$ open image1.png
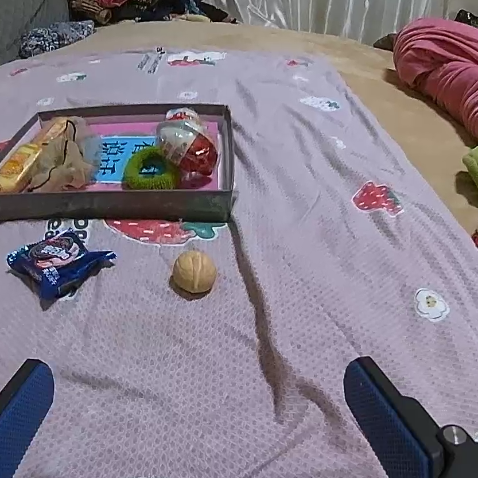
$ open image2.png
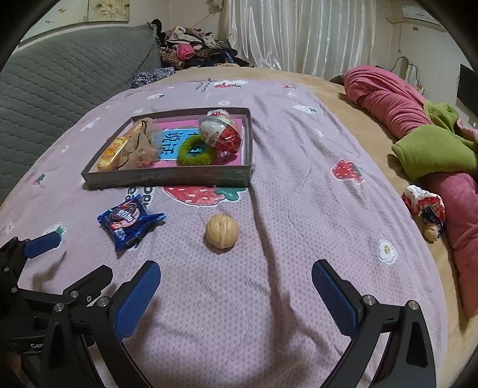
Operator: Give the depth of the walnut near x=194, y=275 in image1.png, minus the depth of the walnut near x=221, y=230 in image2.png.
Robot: 8.6 centimeters
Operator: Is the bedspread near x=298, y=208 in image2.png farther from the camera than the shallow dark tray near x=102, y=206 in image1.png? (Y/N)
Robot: N
